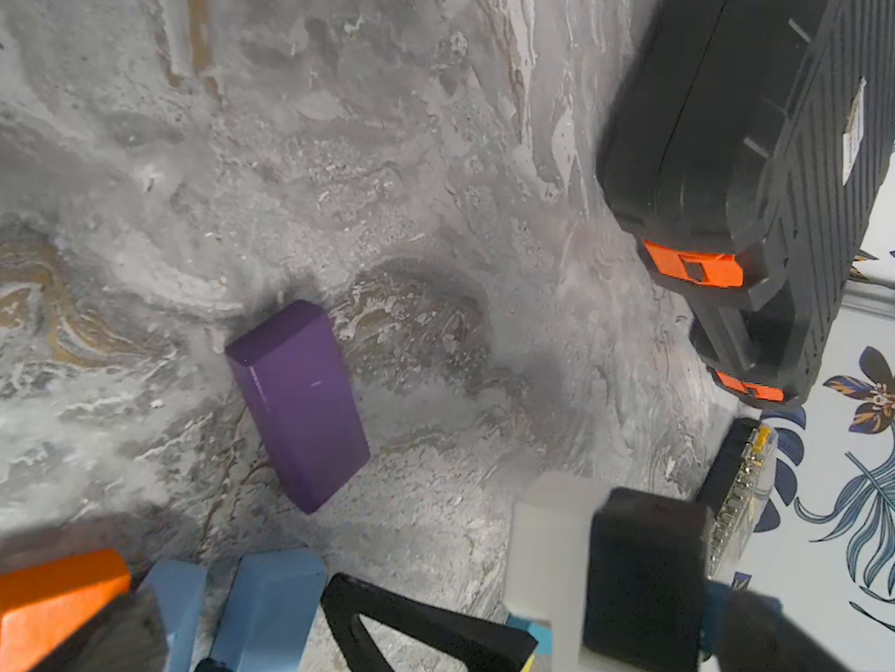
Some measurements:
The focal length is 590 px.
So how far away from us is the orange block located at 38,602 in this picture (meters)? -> 0.137
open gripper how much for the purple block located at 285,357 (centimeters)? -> 3.1
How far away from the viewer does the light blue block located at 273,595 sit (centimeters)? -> 18.9
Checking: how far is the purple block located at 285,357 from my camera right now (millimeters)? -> 171
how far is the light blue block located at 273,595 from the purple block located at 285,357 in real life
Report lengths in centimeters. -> 7.6
